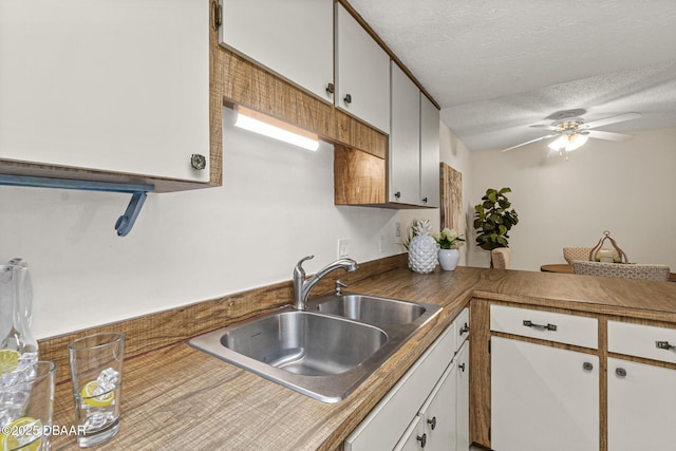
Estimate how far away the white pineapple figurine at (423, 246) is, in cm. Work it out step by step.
Opposite edges: (423, 220), (423, 274)
Real span ≈ 36.4 cm
Span in pixels = 274 − 220 = 54 px
Focal length ≈ 310 px
Distance from the camera = focal length × real span / span in pixels = 310 × 36.4 / 54 = 209.0 cm
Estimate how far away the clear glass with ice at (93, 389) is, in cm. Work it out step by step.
Opposite edges: (96, 333), (96, 445)
Real span ≈ 19.8 cm
Span in pixels = 445 − 333 = 112 px
Distance from the camera = focal length × real span / span in pixels = 310 × 19.8 / 112 = 54.8 cm
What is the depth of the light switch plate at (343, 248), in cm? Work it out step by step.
Opposite edges: (343, 238), (343, 258)
Real span ≈ 10.6 cm
Span in pixels = 258 − 238 = 20 px
Distance from the camera = focal length × real span / span in pixels = 310 × 10.6 / 20 = 164.3 cm
